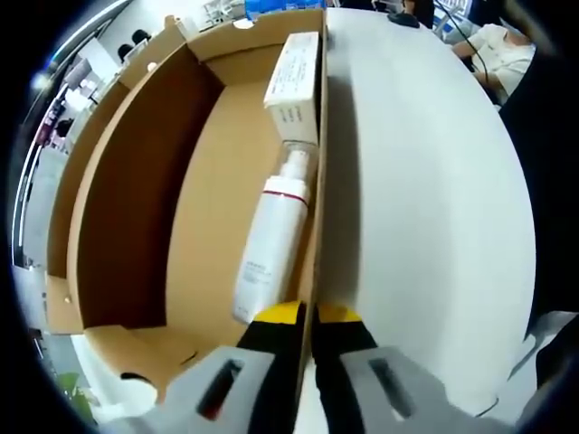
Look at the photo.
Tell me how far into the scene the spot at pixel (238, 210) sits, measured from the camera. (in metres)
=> roughly 0.151 m
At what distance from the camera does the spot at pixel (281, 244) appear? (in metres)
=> roughly 0.110 m
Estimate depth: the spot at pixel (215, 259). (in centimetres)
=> roughly 14.4 cm
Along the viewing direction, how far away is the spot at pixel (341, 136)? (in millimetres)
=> roughly 163 mm
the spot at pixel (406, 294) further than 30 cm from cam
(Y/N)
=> N
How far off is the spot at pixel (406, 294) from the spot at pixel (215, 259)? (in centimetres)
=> roughly 15.6 cm
